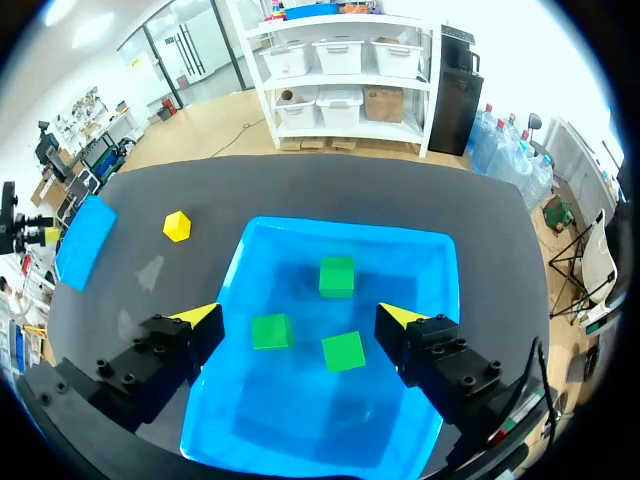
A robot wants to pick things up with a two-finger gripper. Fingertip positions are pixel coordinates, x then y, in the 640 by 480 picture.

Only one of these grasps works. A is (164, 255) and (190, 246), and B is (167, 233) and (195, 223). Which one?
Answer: B

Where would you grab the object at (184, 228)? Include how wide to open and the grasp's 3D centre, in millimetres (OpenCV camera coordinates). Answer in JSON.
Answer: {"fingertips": [[165, 235], [197, 225]], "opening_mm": 69, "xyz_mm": [-193, -4, 279]}

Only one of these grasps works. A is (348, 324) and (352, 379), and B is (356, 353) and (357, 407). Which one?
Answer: A

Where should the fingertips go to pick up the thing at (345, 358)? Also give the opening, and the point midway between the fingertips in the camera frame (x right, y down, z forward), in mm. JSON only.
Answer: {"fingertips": [[315, 357], [372, 345]], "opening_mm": 51, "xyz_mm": [32, 104, 162]}

